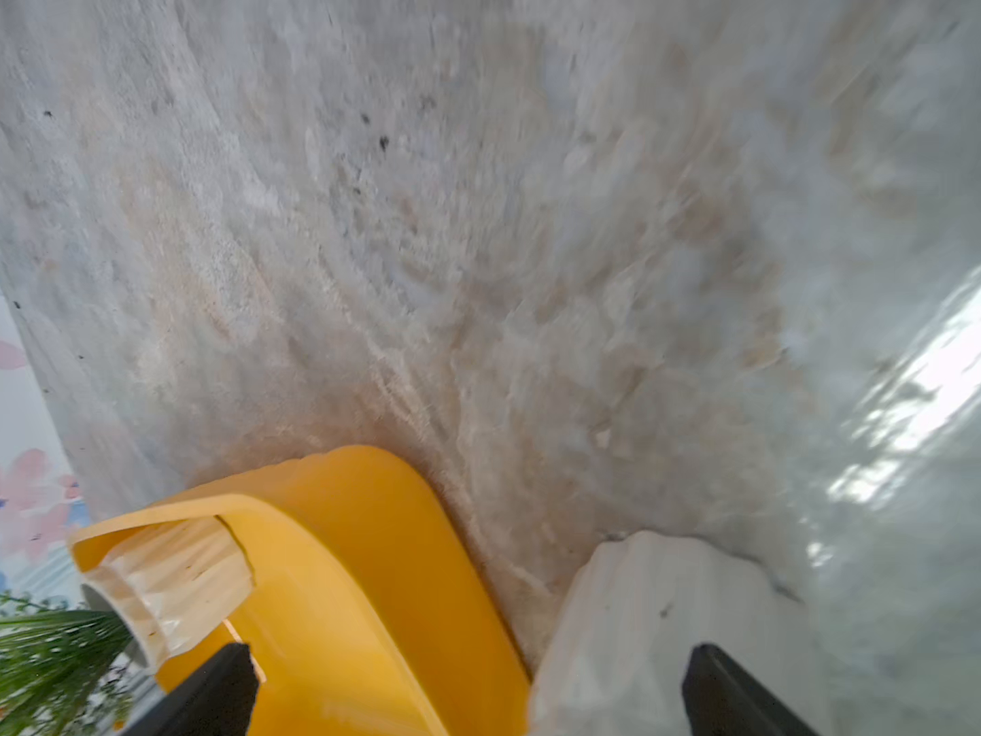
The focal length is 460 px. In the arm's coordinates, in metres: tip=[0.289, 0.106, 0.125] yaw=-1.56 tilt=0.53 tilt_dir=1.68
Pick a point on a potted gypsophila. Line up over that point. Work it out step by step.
Potted gypsophila: at (43, 678)
Where the gripper would land: (622, 424)
Offset right in the picture ≈ -0.295 m
Offset up in the picture ≈ -0.193 m
Picture right, in the arm's axes = (cos(yaw), sin(yaw)) = (cos(-1.56), sin(-1.56)) = (0.011, -1.000)
Picture up, in the arm's axes = (-sin(yaw), cos(yaw)) = (1.000, 0.011)
Move = offset right × picture right + offset up × picture up = -0.295 × (0.011, -1.000) + (-0.193) × (1.000, 0.011) = (-0.196, 0.293) m
Goal = tip + move = (0.289, 0.106) + (-0.196, 0.293) = (0.093, 0.399) m
Distance to move = √((-0.196)² + 0.293²) = 0.353 m
Lined up already (within 0.02 m)? 0.353 ≥ 0.02, so no
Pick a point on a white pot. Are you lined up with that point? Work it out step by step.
White pot: at (175, 579)
Where the gripper would land: (622, 424)
Offset right in the picture ≈ -0.259 m
Offset up in the picture ≈ -0.158 m
Picture right, in the arm's axes = (cos(yaw), sin(yaw)) = (cos(-1.56), sin(-1.56)) = (0.011, -1.000)
Picture up, in the arm's axes = (-sin(yaw), cos(yaw)) = (1.000, 0.011)
Move = offset right × picture right + offset up × picture up = -0.259 × (0.011, -1.000) + (-0.158) × (1.000, 0.011) = (-0.161, 0.257) m
Goal = tip + move = (0.289, 0.106) + (-0.161, 0.257) = (0.128, 0.363) m
Distance to move = √((-0.161)² + 0.257²) = 0.303 m
Lined up (within 0.02 m)? 0.303 ≥ 0.02, so no
